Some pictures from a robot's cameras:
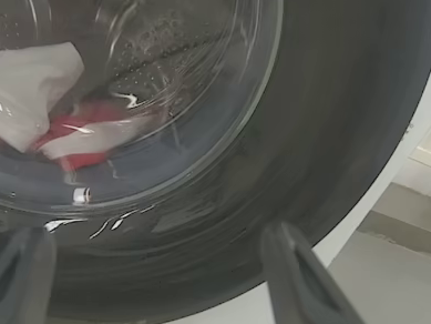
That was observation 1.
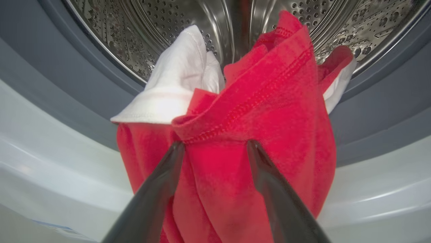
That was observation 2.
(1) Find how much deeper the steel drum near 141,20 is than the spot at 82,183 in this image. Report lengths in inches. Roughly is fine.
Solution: About 9 in further away.
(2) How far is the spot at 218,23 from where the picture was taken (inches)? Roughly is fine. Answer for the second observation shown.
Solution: About 15 in from the camera.
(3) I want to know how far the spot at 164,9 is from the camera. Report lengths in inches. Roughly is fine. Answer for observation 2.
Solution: Approximately 15 in.
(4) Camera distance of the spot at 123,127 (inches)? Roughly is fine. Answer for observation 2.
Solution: The depth is 5 in.
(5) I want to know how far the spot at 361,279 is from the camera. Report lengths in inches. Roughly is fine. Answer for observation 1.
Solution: About 51 in from the camera.
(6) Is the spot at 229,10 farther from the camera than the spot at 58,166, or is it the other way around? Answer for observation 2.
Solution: The spot at 229,10.
